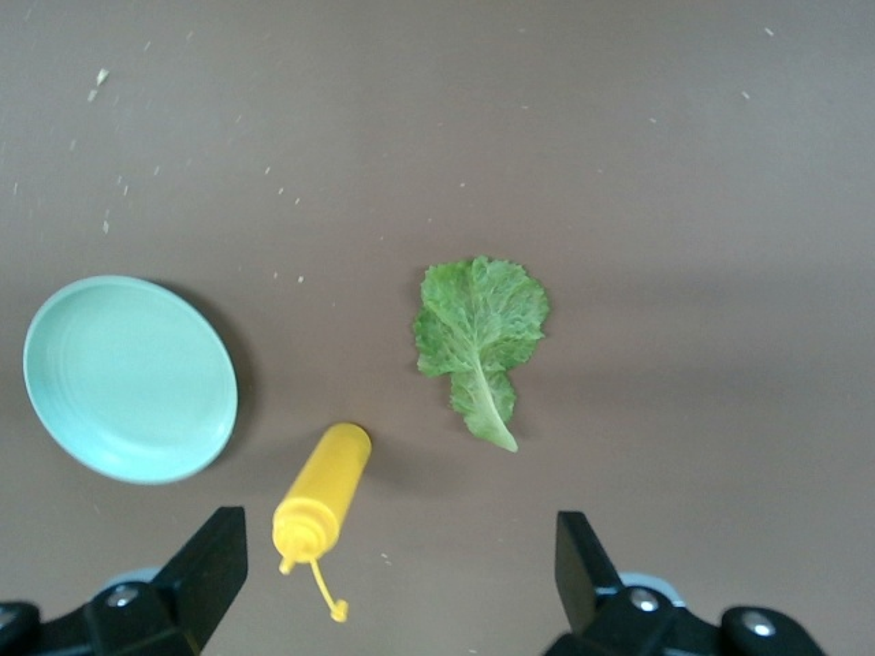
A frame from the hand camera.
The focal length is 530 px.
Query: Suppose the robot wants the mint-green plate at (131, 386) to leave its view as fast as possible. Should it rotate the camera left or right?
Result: right
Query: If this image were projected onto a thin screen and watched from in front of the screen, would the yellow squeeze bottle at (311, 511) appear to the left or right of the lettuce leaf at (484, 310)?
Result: left
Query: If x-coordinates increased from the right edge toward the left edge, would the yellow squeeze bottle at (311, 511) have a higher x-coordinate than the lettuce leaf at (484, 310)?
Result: yes
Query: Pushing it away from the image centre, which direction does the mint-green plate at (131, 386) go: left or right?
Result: left
